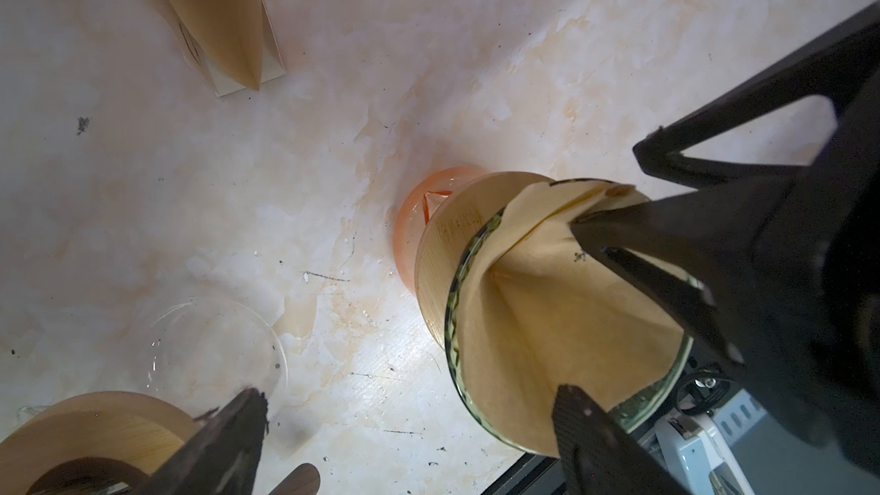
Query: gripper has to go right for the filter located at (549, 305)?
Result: yep
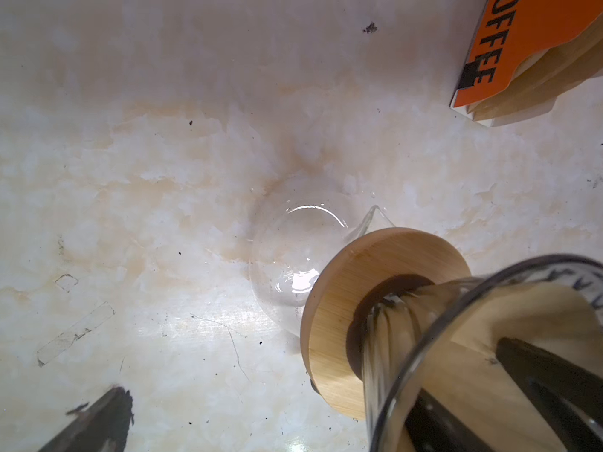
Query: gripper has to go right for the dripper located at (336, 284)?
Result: yep
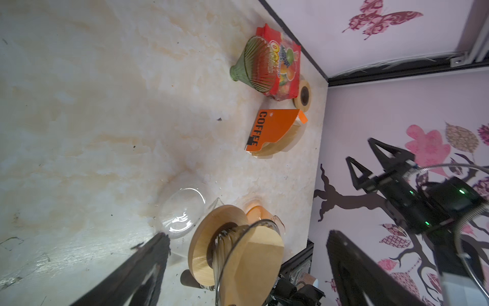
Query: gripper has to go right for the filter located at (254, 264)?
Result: yep
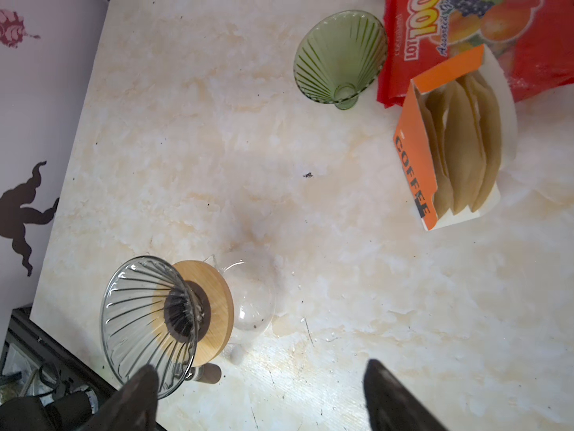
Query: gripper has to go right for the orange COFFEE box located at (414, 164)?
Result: yep
